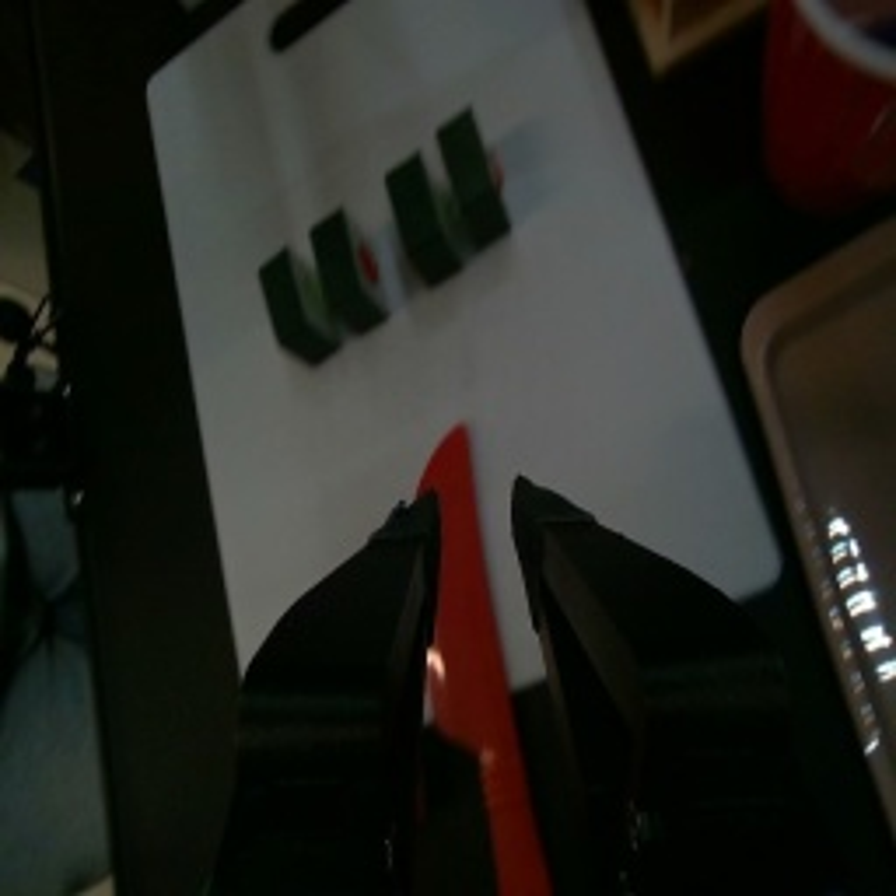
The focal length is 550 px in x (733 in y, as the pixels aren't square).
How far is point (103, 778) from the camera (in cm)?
31.4
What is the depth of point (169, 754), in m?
0.305
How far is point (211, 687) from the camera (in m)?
0.301
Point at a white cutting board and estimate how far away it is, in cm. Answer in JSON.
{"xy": [575, 355], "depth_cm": 26.2}
